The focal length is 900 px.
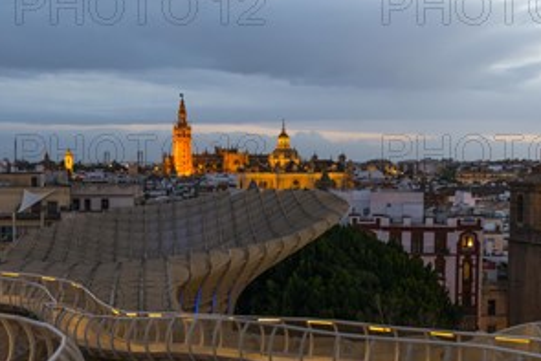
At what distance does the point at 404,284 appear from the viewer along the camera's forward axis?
30.6m

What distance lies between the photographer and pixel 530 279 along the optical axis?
47.5 m

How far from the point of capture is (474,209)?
7795 cm

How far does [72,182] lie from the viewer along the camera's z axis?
64.8m

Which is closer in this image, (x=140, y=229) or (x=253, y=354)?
(x=253, y=354)

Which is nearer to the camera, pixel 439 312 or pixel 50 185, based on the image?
pixel 439 312

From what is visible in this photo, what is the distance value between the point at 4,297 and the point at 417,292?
597 inches

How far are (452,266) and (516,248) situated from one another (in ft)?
12.1

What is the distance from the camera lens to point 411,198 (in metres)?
66.3

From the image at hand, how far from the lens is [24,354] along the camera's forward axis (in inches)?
545

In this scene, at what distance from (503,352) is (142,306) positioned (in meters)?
11.5

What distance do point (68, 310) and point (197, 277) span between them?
951 cm

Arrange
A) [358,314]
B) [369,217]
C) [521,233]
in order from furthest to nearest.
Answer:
1. [369,217]
2. [521,233]
3. [358,314]

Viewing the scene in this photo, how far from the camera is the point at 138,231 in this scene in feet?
115

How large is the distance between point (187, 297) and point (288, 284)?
398 centimetres

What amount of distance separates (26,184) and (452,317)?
2924 cm

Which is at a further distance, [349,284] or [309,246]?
[309,246]

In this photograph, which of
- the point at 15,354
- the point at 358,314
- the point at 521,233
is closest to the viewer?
the point at 15,354

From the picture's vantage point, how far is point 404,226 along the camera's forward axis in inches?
2035

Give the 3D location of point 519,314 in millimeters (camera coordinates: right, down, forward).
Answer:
(13157, 7120, 48781)

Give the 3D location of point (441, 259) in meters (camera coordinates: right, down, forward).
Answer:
(9.38, 4.38, 50.63)

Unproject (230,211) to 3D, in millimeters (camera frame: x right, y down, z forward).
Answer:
(-1602, 1237, 35441)

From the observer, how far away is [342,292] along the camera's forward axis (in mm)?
29106
